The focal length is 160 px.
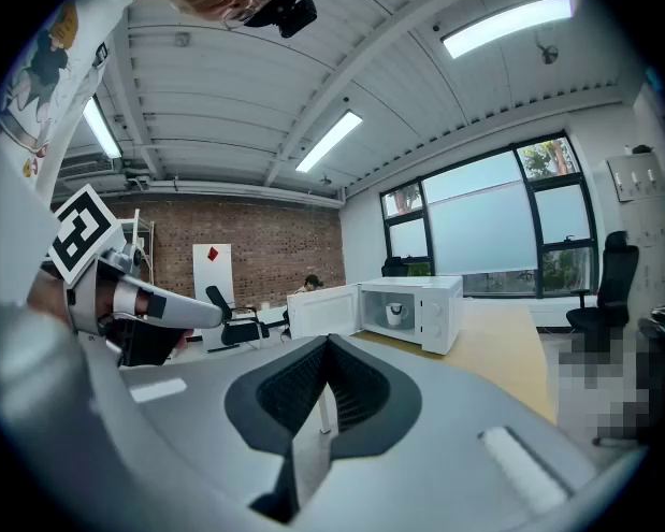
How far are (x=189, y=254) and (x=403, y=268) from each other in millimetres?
3412

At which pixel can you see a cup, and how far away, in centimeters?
(393, 308), 69.8 centimeters

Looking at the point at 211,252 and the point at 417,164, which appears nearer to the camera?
the point at 211,252

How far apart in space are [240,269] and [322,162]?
2.271m

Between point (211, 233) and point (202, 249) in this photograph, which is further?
point (211, 233)

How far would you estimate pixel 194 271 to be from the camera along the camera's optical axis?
1.785 metres

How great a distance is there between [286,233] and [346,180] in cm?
160.9

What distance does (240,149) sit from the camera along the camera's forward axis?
176.6cm

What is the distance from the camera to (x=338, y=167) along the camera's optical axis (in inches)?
100.62

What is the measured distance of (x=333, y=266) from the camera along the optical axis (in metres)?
3.572

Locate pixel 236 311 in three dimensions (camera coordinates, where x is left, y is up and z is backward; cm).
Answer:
(141.2, -67.7, -216.2)

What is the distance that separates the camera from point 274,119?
1408mm

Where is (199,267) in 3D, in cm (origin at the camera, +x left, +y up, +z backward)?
(179.0, -2.7, -182.0)

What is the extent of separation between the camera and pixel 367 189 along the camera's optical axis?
3050 mm

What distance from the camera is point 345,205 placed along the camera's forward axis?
3.562m

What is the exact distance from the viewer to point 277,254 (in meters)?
2.921

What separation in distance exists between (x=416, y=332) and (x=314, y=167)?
109.79 inches
